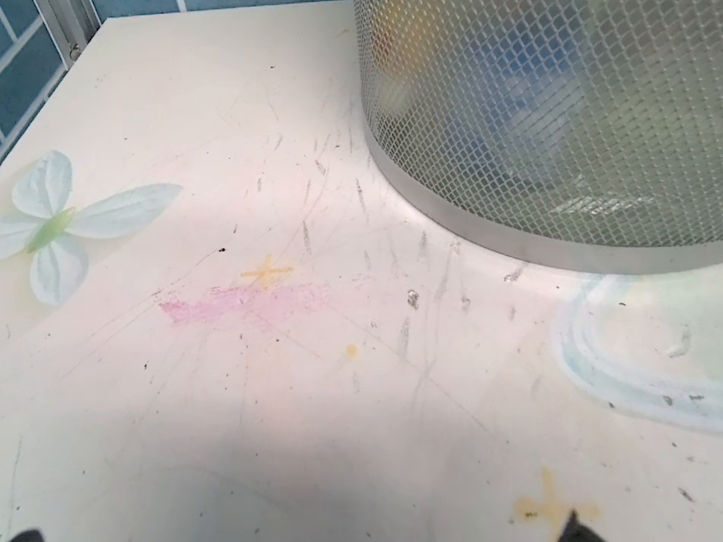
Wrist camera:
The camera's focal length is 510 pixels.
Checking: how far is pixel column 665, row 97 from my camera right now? 15.9 centimetres
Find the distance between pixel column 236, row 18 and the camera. 38.3 centimetres
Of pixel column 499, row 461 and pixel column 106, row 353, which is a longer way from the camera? Pixel column 106, row 353
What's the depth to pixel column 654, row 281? 22.2 centimetres
